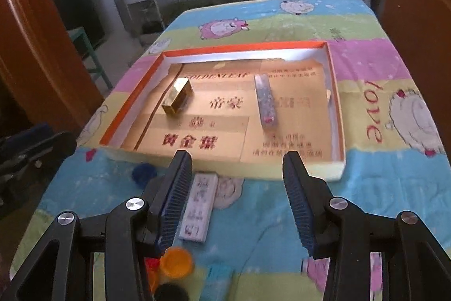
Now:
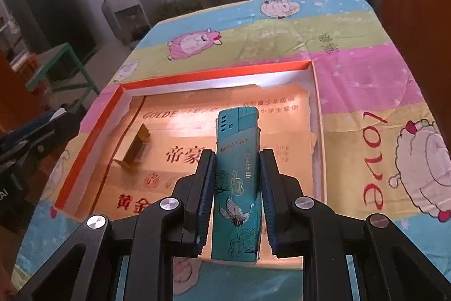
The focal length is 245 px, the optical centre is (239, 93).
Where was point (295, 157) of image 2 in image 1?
[315, 105]
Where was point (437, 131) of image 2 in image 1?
[421, 98]
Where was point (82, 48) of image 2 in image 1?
[93, 35]
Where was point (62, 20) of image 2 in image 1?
[74, 7]
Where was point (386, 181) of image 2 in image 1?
[383, 125]
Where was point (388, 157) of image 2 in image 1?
[384, 110]
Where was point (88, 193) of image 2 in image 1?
[130, 135]
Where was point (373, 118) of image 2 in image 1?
[372, 85]
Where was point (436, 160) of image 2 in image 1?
[420, 116]
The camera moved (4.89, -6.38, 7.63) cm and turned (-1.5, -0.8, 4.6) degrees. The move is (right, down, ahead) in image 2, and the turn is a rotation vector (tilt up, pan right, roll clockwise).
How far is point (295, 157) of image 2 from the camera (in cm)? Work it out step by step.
In image 1: (315, 105)
Lens distortion: small
With the camera's turn undone = (315, 105) rotated by (1.5, 0.8, -4.6) degrees = (319, 92)
Shift in y = 92 - 157 = -65 px
Pixels from centre = 92 - 93 = -1 px
Depth = (focal length · move down - pixels from centre · move ahead) / shift = (245 · (-6.38) - (-1) · 7.63) / (-65) = (-1563.1 - (-7.63)) / (-65) = -1555.47 / (-65) = 23.9 cm
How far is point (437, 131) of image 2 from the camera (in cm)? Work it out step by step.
In image 1: (421, 98)
Lens distortion: too large to triangulate
Depth ≈ 20.2 cm
